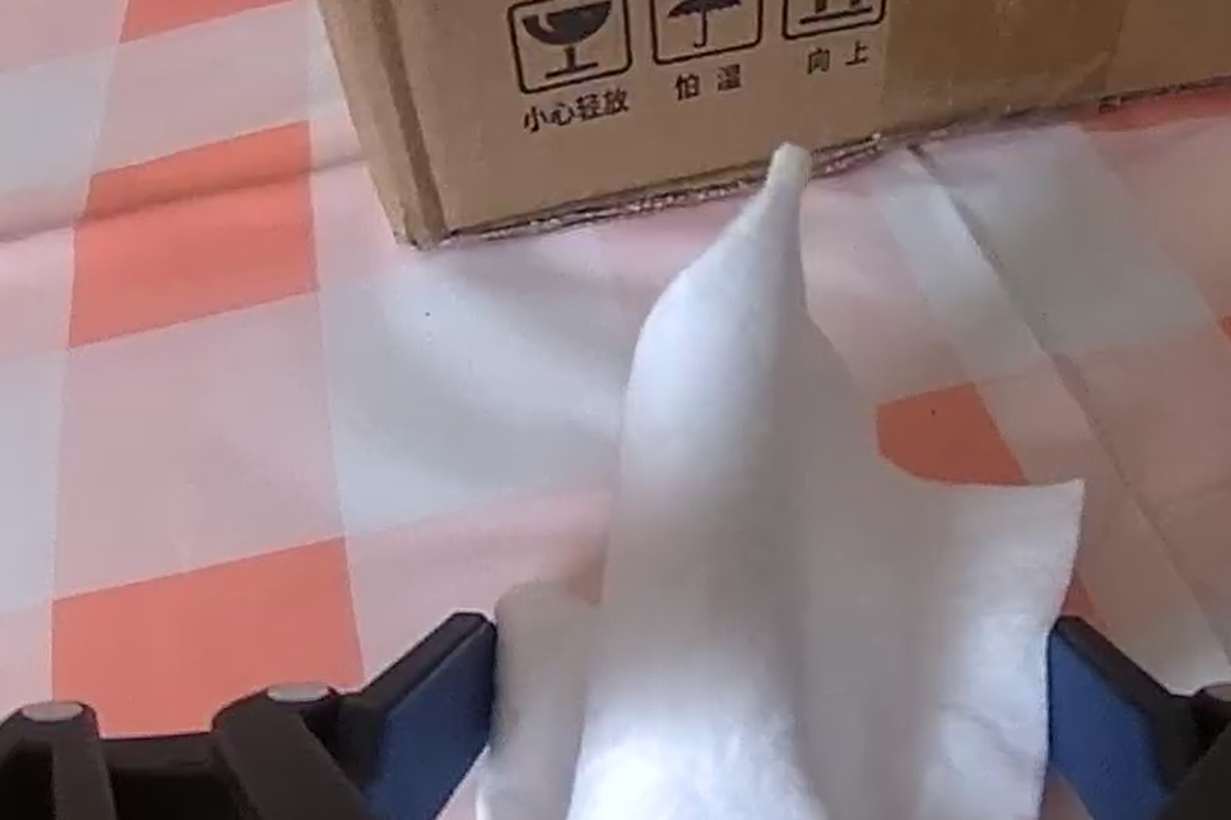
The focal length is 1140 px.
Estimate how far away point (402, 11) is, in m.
0.167
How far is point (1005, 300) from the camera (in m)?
0.208
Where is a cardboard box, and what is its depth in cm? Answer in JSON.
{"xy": [584, 31], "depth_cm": 18.2}
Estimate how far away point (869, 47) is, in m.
0.206
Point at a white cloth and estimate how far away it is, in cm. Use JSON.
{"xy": [786, 735], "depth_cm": 12.0}
